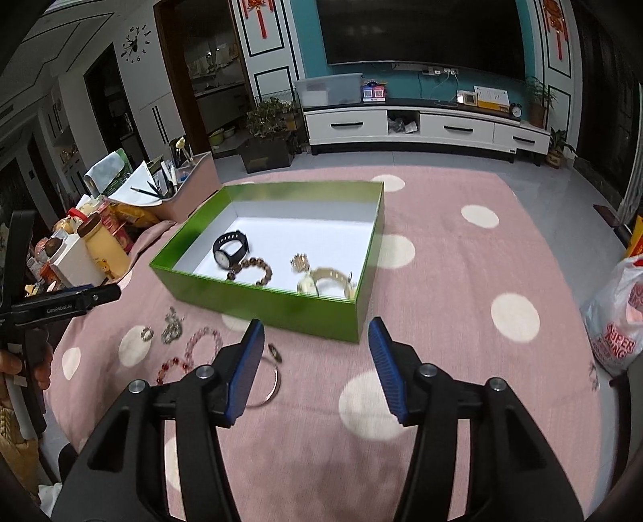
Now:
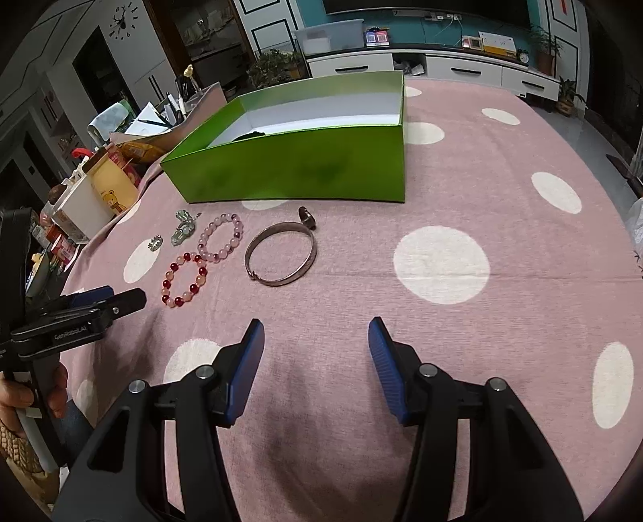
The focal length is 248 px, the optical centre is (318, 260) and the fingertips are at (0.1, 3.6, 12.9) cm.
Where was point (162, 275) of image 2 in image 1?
[155, 371]
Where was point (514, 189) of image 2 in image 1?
[469, 323]
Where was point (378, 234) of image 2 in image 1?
[331, 375]
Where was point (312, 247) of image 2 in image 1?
[278, 380]
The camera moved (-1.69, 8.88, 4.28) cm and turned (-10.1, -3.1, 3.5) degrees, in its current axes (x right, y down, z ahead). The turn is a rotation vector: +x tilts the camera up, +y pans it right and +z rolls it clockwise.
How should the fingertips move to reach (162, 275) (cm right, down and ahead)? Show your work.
In image 1: (155, 371)
Lens distortion: too large to triangulate
Depth by eye ≈ 22.7 cm
Right of the camera ≈ -16.7 cm
Down from the camera ≈ 1.6 cm
From the fingertips = (right, down, depth) − fingertips = (-16.7, 1.6, 22.7) − (0.1, 3.6, 12.9) = (-16.8, -2.0, 9.8) cm
Between the fingers? no
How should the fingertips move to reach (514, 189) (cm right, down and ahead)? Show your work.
In image 1: (469, 323)
Lens distortion: too large to triangulate
Depth by eye ≈ 18.1 cm
Right of the camera ≈ 19.5 cm
Down from the camera ≈ -7.1 cm
From the fingertips = (right, down, depth) − fingertips = (19.5, -7.1, 18.1) − (0.1, 3.6, 12.9) = (19.4, -10.7, 5.2) cm
Between the fingers? no
